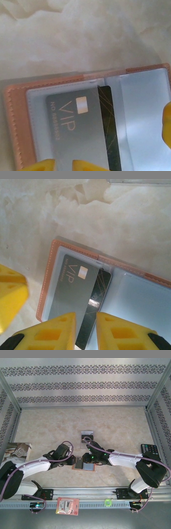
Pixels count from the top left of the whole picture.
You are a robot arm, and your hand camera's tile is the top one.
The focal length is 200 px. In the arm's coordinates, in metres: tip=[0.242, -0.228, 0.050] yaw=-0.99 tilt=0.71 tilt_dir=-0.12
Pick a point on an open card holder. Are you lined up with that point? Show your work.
Open card holder: pixel (15, 126)
Spot straight below the gripper: (36, 154)
Offset right in the image ≈ -0.014 m
Offset up in the image ≈ 0.019 m
Image right, in the arm's axes = (cos(yaw), sin(yaw)) = (cos(-0.99), sin(-0.99)) = (0.549, -0.836)
Image up, in the arm's axes = (-sin(yaw), cos(yaw)) = (0.836, 0.549)
Move = offset right × image right + offset up × image up = -0.014 × (0.549, -0.836) + 0.019 × (0.836, 0.549) = (0.008, 0.022) m
Target = tip + move = (0.242, -0.228) + (0.008, 0.022) = (0.250, -0.206) m
Distance to move = √(0.008² + 0.022²) = 0.023 m
Lined up (within 0.02 m)? 0.023 ≥ 0.02, so no
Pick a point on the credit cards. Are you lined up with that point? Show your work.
Credit cards: pixel (75, 121)
Spot straight below the gripper: (36, 154)
Offset right in the image ≈ 0.026 m
Offset up in the image ≈ 0.021 m
Image right, in the arm's axes = (cos(yaw), sin(yaw)) = (cos(-0.99), sin(-0.99)) = (0.549, -0.836)
Image up, in the arm's axes = (-sin(yaw), cos(yaw)) = (0.836, 0.549)
Move = offset right × image right + offset up × image up = 0.026 × (0.549, -0.836) + 0.021 × (0.836, 0.549) = (0.032, -0.010) m
Target = tip + move = (0.242, -0.228) + (0.032, -0.010) = (0.274, -0.238) m
Distance to move = √(0.032² + (-0.010)²) = 0.034 m
Lined up (within 0.02 m)? 0.034 ≥ 0.02, so no
